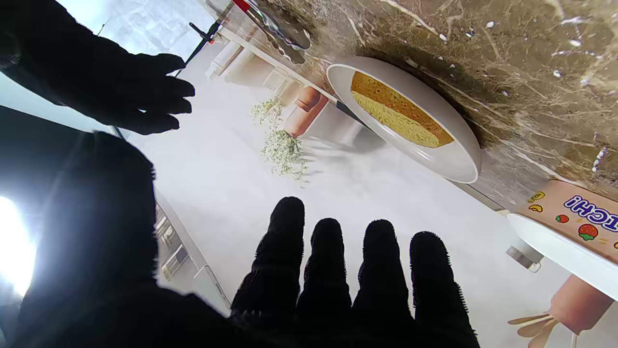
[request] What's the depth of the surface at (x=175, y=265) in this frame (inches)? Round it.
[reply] 33 in.
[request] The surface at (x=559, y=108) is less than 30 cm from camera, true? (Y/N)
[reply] Y
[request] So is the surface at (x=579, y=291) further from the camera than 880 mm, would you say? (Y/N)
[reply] N
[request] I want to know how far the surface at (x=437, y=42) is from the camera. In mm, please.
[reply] The surface at (x=437, y=42) sits about 216 mm away.
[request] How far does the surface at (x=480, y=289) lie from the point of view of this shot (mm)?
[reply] Approximately 556 mm.
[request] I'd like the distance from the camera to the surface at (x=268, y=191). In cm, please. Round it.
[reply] It's roughly 79 cm from the lens.
